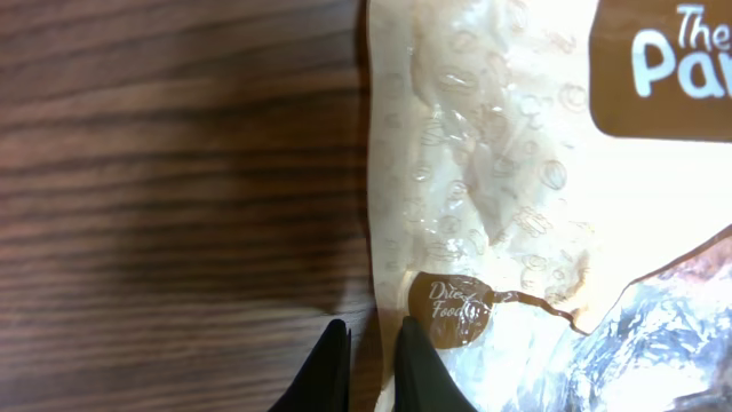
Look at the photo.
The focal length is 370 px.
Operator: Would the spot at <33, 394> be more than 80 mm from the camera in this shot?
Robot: yes
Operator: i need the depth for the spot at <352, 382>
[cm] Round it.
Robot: 11 cm
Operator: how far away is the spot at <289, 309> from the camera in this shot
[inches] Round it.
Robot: 4 in
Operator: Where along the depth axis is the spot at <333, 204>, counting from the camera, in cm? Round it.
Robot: 10 cm
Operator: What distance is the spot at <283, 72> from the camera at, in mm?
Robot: 86 mm
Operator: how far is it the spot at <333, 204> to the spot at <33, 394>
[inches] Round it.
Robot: 4 in
